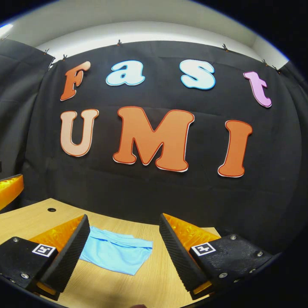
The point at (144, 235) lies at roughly 514 millimetres from the camera.
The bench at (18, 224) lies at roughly 279 millimetres from the camera.
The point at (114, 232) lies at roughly 487 millimetres from the camera.
